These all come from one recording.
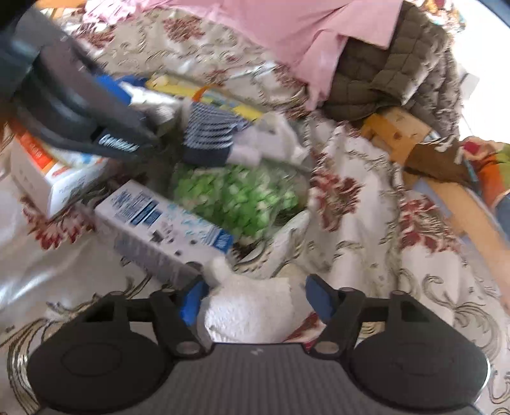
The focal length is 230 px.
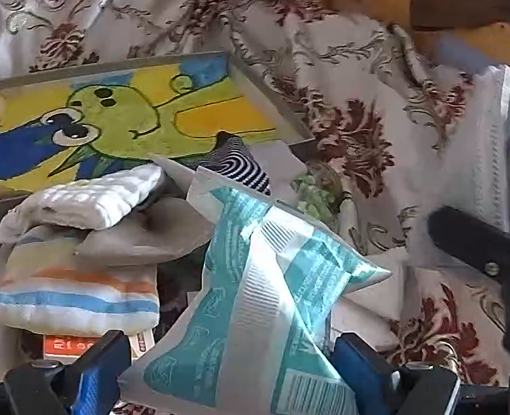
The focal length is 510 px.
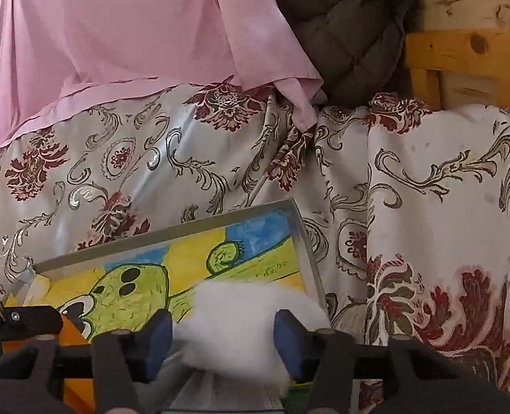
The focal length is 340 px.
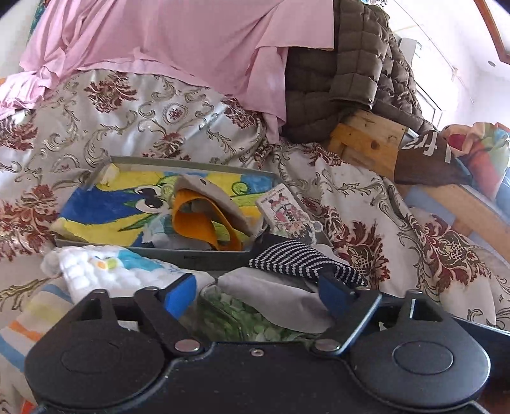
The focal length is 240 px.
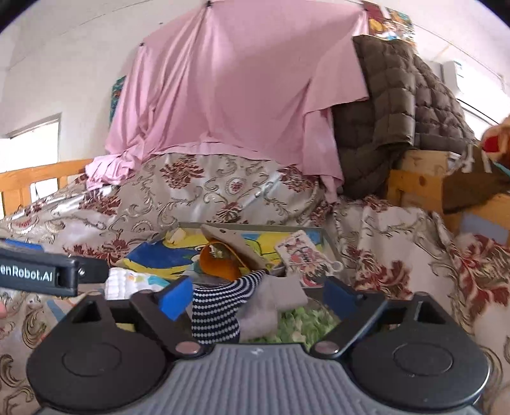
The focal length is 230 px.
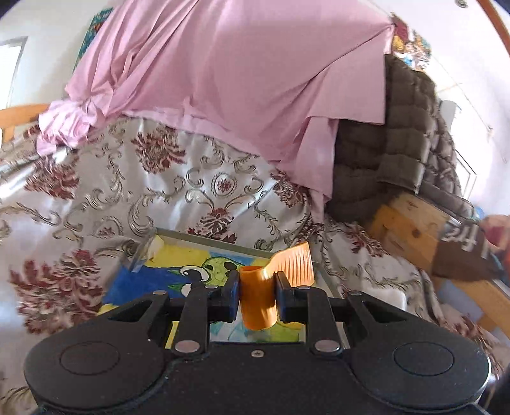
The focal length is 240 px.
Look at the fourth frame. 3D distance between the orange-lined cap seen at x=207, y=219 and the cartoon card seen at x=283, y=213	0.10 m
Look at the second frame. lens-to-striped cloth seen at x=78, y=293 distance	0.32 m
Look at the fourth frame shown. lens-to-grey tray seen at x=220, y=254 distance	0.24 m
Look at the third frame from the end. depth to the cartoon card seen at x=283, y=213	0.31 m
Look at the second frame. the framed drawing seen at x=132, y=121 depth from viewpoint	0.60 m
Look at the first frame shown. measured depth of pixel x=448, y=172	0.36 m
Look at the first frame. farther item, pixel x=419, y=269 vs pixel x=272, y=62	pixel x=272, y=62
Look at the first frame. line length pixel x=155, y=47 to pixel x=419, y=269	0.71 m
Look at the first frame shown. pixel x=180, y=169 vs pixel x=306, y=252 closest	pixel x=180, y=169
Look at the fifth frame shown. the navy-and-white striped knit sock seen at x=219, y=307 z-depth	0.17 m
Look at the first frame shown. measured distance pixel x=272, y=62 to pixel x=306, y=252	0.61 m
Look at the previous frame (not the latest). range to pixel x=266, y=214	0.61 m
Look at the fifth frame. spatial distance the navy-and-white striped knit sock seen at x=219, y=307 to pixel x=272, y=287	0.07 m
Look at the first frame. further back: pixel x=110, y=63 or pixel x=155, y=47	pixel x=155, y=47
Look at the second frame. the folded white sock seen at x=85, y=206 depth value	0.35 m
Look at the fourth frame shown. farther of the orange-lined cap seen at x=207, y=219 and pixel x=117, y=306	the orange-lined cap seen at x=207, y=219
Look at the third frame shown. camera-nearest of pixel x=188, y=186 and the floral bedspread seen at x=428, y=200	the floral bedspread seen at x=428, y=200
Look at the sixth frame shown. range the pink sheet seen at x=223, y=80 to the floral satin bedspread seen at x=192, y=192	0.56 m
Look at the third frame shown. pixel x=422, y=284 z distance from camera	0.20 m
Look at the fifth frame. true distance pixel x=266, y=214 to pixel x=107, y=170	0.64 m
